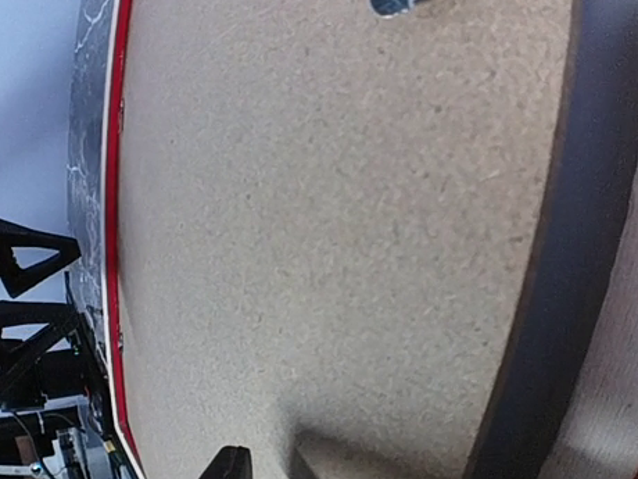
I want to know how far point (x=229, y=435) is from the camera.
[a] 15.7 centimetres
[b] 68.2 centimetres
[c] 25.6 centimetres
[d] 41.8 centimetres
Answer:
[a] 15.7 centimetres
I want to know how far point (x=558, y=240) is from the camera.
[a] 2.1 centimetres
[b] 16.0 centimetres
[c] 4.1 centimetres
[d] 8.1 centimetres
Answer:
[d] 8.1 centimetres
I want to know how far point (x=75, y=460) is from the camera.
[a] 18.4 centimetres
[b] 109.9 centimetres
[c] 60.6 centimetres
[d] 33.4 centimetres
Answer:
[b] 109.9 centimetres
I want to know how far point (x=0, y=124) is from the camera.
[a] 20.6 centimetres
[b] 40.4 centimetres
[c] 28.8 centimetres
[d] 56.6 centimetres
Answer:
[d] 56.6 centimetres
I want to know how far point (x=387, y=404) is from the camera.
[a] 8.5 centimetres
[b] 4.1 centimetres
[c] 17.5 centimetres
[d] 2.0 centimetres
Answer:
[a] 8.5 centimetres
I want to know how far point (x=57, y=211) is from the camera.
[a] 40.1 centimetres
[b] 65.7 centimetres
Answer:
[b] 65.7 centimetres
